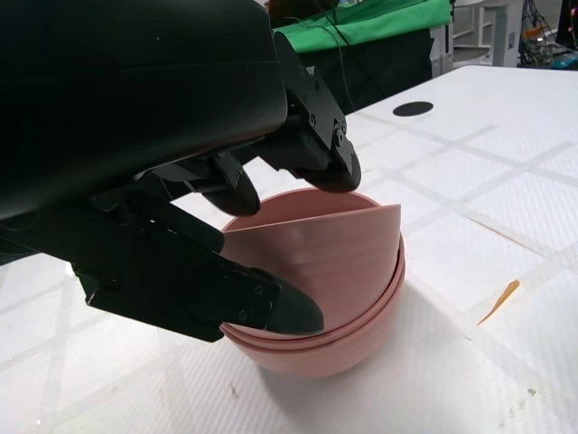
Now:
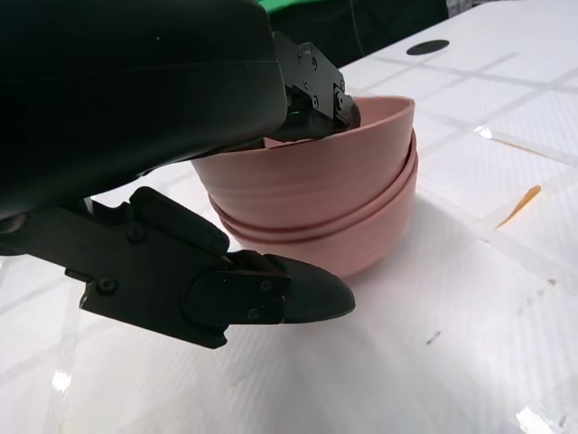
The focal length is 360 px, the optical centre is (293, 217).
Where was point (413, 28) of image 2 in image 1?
[398, 78]
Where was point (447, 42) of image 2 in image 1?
[431, 105]
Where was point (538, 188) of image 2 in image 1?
[517, 282]
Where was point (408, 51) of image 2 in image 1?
[394, 111]
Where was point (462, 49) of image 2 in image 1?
[445, 114]
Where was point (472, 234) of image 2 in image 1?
[455, 329]
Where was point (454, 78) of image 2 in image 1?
[438, 146]
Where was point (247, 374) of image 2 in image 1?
out of view
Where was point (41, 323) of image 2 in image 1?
[13, 400]
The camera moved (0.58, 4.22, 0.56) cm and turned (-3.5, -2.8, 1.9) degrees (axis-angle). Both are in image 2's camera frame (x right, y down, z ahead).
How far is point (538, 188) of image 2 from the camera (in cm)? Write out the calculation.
Same point in image 1: (517, 282)
Lens distortion: small
With the camera's turn undone = (517, 282) rotated by (3.5, 2.8, -1.9) degrees = (542, 253)
Disparity in y = 253 − 188 = 65 px
Pixels from centre = 253 − 217 = 36 px
Depth = (focal length × move down − pixels from centre × move ahead) / disparity = (360 × 4.22 − 36 × 0.56) / 65 = (1519.2 − 20.16) / 65 = 1499.04 / 65 = 23.1 cm
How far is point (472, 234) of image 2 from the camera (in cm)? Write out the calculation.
Same point in image 1: (455, 329)
Lens distortion: small
With the camera's turn undone = (455, 329) rotated by (3.5, 2.8, -1.9) degrees = (477, 302)
Disparity in y = 302 − 234 = 68 px
Pixels from centre = 302 − 217 = 85 px
Depth = (focal length × move down − pixels from centre × move ahead) / disparity = (360 × 4.22 − 85 × 0.56) / 68 = (1519.2 − 47.6) / 68 = 1471.6 / 68 = 21.6 cm
